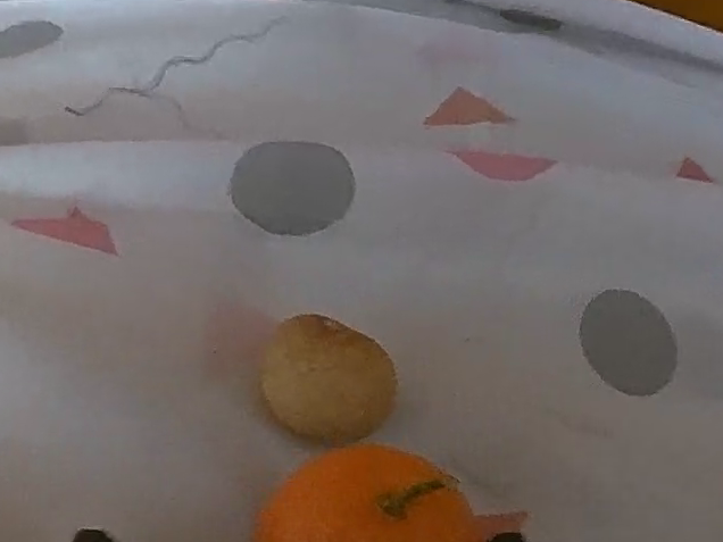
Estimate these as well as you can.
What's nearer the camera in this picture, the small tan round fruit seen at x=324, y=377 or the stem seen at x=400, y=500?
Answer: stem
Would the small tan round fruit seen at x=324, y=377 make it through a 67 mm-wide passage? Write 1 for yes and 0 for no.
Answer: 1
